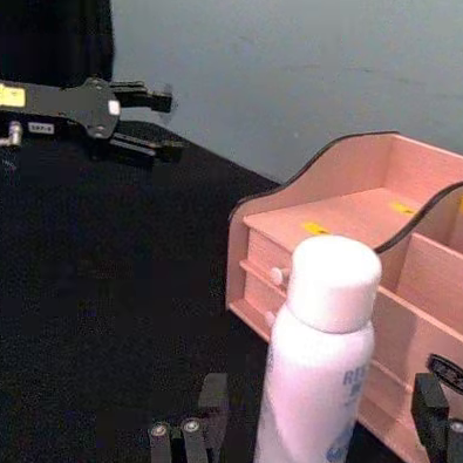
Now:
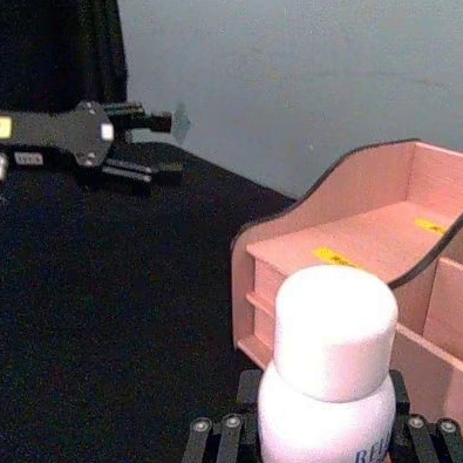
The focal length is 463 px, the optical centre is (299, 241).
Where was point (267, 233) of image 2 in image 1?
[262, 207]
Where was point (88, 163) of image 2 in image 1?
[98, 135]
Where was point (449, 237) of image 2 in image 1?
[420, 216]
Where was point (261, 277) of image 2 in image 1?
[254, 245]
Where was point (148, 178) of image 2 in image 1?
[152, 152]
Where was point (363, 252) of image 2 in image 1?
[346, 228]
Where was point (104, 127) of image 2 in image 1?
[111, 102]
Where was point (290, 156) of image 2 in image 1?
[273, 142]
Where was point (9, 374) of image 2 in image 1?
[21, 325]
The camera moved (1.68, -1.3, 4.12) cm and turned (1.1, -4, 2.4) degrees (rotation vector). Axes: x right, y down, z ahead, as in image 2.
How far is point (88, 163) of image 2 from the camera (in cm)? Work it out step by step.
Match in image 1: (98, 135)
Lens distortion: small
Corrected for the turn = (98, 135) rotated by (-1.1, 4, -2.4) degrees = (132, 155)
Parallax in x = 132 - 88 = 44 px
Pixels from centre = 132 - 299 = -167 px
Depth = (focal length * move right - pixels from centre * move ahead) / parallax = (463 * 1.68 - (-167) * 4.12) / 44 = (777.84 - (-688.04)) / 44 = 1465.88 / 44 = 33.3 cm
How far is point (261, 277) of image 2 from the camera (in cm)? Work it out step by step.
Match in image 1: (254, 245)
Lens distortion: small
Corrected for the turn = (254, 245) rotated by (-1.1, 4, -2.4) degrees = (287, 255)
Parallax in x = 287 - 261 = 26 px
Pixels from centre = 287 - 299 = -12 px
Depth = (focal length * move right - pixels from centre * move ahead) / parallax = (463 * 1.68 - (-12) * 4.12) / 26 = (777.84 - (-49.44)) / 26 = 827.28 / 26 = 31.8 cm
